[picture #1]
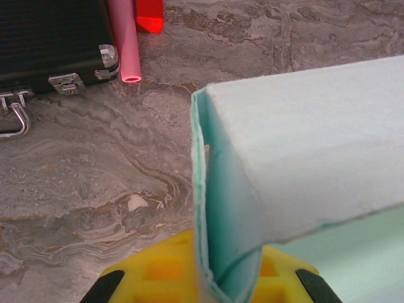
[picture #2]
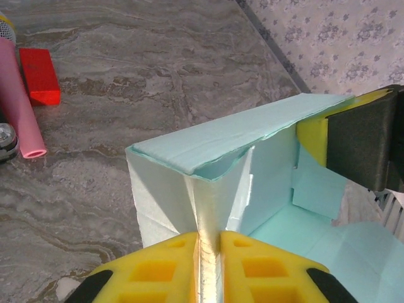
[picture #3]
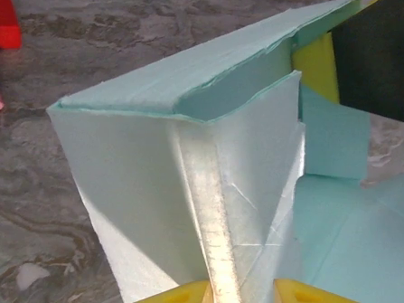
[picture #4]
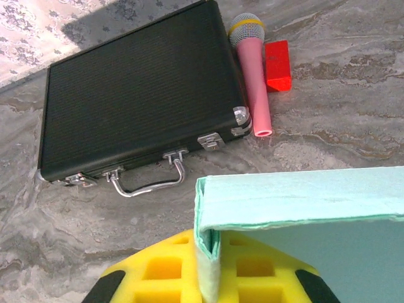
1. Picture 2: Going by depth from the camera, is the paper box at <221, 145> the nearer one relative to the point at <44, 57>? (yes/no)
Yes.
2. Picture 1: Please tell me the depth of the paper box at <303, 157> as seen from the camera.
7.1 cm.
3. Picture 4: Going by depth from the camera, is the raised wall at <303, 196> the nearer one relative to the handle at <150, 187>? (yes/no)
Yes.
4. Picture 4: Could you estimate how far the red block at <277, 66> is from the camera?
31.6 cm.
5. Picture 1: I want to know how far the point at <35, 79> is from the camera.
21.9 cm.
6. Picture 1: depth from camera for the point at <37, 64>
21.1 cm.
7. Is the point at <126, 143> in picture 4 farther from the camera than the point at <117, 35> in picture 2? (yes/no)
No.
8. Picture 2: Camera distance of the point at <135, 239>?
29.0 cm.
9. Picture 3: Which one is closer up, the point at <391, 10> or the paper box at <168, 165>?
The paper box at <168, 165>.
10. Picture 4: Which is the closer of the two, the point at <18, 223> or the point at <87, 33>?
The point at <18, 223>.
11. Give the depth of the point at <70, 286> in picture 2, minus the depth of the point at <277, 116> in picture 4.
-8.3 cm.
